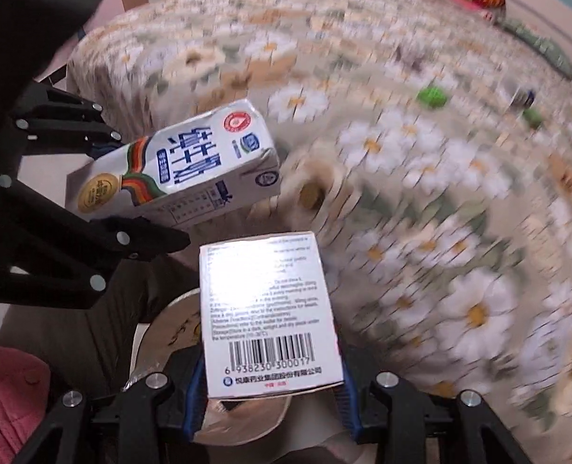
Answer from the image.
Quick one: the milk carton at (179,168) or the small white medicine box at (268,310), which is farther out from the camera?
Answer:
the milk carton
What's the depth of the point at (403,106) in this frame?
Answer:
roughly 30.5 centimeters
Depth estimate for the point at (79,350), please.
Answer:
roughly 24.6 centimeters
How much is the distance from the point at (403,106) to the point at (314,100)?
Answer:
roughly 11.1 centimeters
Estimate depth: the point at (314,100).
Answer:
roughly 28.9 centimeters
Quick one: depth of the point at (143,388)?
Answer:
roughly 6.8 centimeters
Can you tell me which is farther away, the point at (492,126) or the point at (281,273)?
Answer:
the point at (492,126)
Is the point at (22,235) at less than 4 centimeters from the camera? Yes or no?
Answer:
no
